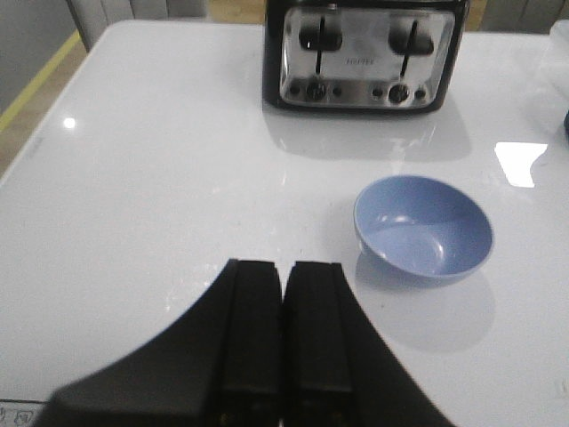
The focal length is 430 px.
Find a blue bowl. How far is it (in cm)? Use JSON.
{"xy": [425, 230], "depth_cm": 48.5}
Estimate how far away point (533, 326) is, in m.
0.414
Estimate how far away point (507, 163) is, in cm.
57.7
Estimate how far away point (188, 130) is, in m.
0.608
